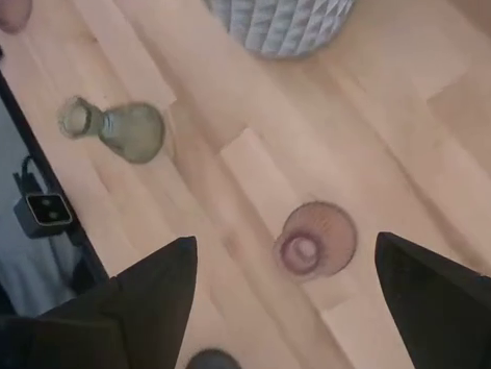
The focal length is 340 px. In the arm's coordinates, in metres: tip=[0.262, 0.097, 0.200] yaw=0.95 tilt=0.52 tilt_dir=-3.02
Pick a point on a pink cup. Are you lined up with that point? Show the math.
Pink cup: at (314, 240)
Going straight down, the gripper lands at: (354, 215)
Error right in the picture ≈ -0.019 m
Error up in the picture ≈ -0.013 m
Picture right, in the arm's axes = (cos(yaw), sin(yaw)) = (cos(0.95), sin(0.95)) = (0.582, 0.813)
Picture up, in the arm's axes = (-sin(yaw), cos(yaw)) = (-0.813, 0.582)
Move = error right × picture right + error up × picture up = -0.019 × (0.582, 0.813) + (-0.013) × (-0.813, 0.582) = (0.000, -0.023) m
Target = tip + move = (0.262, 0.097) + (0.000, -0.023) = (0.262, 0.074) m
Length of the move = √(0.000² + (-0.023)²) = 0.023 m
Lined up (within 0.02 m)? 0.023 ≥ 0.02, so no
